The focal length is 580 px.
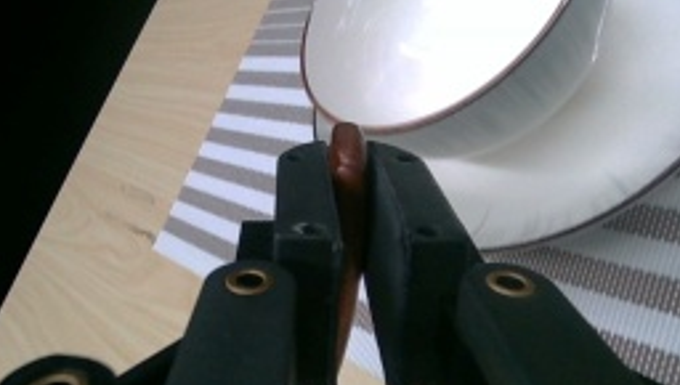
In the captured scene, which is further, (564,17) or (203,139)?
(203,139)

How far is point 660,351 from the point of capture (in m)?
0.19

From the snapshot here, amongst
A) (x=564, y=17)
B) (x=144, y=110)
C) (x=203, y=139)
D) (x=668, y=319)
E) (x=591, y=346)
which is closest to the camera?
(x=591, y=346)

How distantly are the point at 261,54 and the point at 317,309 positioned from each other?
34.0 centimetres

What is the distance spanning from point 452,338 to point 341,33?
0.18 meters

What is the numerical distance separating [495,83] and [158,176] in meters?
0.31

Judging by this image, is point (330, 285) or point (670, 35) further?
point (670, 35)

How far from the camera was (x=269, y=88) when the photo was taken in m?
0.37

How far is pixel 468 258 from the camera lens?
7.6 centimetres

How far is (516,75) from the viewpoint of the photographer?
0.558 ft

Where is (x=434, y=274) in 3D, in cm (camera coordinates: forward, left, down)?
(7.5, -1.2, 1.0)

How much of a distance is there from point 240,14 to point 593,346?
16.45 inches

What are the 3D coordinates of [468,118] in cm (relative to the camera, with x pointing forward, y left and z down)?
(18.0, -3.9, -2.3)

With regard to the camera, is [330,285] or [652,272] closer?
[330,285]

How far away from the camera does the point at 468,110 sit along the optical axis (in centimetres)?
17.6

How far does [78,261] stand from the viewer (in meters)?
0.45

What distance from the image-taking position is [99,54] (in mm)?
1069

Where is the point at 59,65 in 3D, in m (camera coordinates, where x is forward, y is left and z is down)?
(1.014, 0.522, -0.236)

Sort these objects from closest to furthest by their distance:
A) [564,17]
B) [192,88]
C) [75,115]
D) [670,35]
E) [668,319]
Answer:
[564,17], [668,319], [670,35], [192,88], [75,115]

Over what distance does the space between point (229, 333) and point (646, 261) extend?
0.590 ft

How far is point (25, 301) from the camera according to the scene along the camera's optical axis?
1.584ft

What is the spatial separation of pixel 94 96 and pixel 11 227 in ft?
0.94

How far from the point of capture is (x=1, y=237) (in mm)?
995
